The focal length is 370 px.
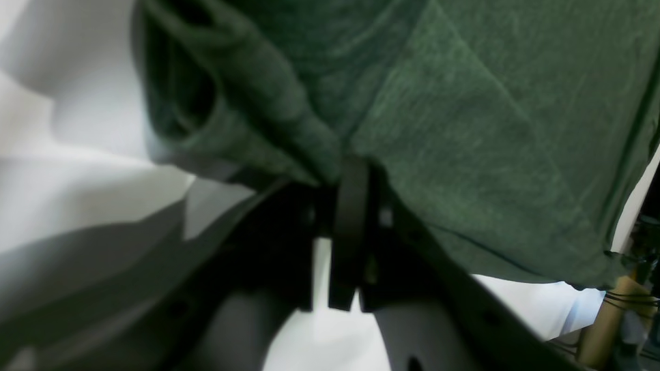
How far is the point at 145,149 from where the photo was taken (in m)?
0.089

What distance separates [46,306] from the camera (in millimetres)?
88

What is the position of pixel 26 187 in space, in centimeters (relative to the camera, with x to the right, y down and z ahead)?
(-6.4, 0.0, 7.9)

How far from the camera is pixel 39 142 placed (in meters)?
0.078

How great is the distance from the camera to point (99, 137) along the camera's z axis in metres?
0.085

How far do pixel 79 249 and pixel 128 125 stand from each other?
3.2 centimetres

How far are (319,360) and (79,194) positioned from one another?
11.4 cm

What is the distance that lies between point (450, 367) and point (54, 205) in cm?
9.0

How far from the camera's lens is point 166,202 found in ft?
0.308

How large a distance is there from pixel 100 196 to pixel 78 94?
24 mm

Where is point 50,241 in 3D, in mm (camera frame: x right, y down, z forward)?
(-64, 13, 86)

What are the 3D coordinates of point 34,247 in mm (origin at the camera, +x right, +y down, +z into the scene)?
(-66, 14, 84)

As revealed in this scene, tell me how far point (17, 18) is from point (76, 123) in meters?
0.022

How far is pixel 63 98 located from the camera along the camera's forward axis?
0.258 ft

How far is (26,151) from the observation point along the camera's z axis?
7.7 centimetres

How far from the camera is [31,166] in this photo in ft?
0.258

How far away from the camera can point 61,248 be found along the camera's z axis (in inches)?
3.45
